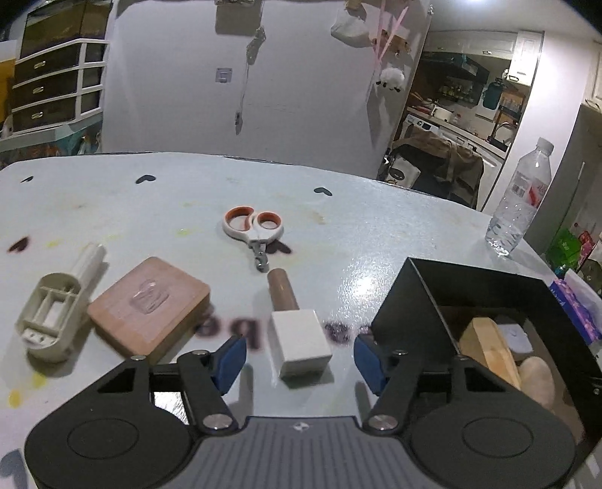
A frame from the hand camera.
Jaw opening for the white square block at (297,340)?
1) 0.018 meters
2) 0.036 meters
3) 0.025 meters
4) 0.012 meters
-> 2
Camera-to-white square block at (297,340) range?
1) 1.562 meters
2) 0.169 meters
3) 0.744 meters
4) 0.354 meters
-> 2
